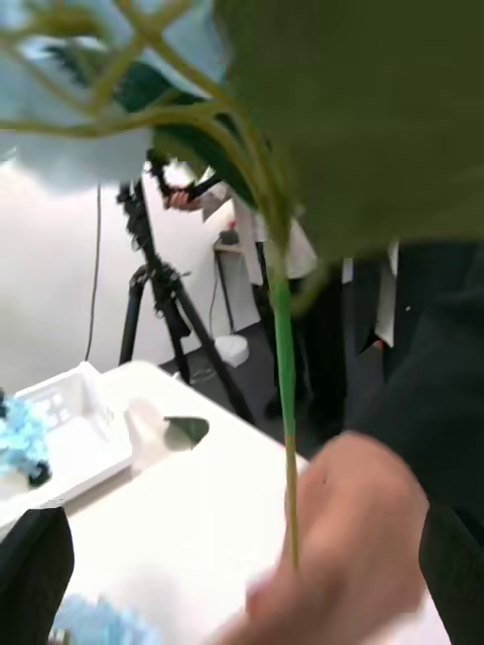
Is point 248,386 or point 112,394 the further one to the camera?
point 248,386

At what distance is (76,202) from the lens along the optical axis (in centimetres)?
206.5

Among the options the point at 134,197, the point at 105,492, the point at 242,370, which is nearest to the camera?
the point at 105,492

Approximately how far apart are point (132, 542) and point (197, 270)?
2.250 metres

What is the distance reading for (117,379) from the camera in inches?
41.16

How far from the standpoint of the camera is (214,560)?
1.665 feet

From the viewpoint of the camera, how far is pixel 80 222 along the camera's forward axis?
82.83 inches

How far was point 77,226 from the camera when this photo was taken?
210.1cm

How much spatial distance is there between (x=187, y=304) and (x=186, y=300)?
1.3 centimetres

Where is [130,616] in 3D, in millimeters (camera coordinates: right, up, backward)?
(-105, -288, -386)

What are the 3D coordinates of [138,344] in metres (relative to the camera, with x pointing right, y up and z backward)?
(-0.633, -0.131, -2.557)

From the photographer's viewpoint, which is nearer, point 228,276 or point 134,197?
point 134,197

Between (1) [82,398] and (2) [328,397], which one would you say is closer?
(1) [82,398]

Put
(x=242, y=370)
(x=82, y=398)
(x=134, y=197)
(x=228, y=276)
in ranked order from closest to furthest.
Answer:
1. (x=82, y=398)
2. (x=134, y=197)
3. (x=242, y=370)
4. (x=228, y=276)

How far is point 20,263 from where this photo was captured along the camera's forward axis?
2.015 m

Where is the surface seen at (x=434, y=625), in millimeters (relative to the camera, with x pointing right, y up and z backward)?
(199, -304, -396)

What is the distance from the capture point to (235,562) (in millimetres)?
499

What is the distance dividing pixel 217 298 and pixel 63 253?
1.105 m

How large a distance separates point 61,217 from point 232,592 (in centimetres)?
202.9

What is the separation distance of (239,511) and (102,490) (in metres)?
0.250

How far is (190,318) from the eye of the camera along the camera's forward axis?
1264mm

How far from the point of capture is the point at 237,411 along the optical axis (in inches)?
52.14

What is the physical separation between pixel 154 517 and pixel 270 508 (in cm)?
17.6
